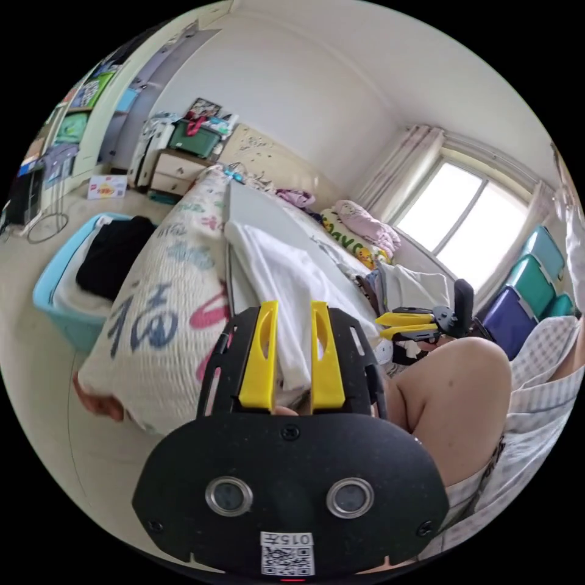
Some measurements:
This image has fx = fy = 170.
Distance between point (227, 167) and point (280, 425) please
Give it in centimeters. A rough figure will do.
Around 197 centimeters.
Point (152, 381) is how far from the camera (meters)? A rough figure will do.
Around 0.12 meters.
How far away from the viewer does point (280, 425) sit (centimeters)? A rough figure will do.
Around 5 centimeters.
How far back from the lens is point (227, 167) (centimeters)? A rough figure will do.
Around 134 centimeters.
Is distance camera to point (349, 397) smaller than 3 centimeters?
Nope.
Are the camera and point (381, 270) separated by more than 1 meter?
Nope.
